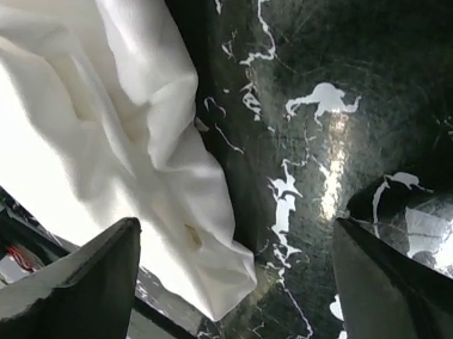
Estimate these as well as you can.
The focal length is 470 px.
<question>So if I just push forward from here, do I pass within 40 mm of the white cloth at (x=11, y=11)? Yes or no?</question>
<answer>no</answer>
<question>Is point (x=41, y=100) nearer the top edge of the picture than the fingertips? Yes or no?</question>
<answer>yes</answer>
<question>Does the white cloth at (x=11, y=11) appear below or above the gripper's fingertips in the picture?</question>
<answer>above</answer>
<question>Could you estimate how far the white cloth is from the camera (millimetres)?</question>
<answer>109 mm</answer>
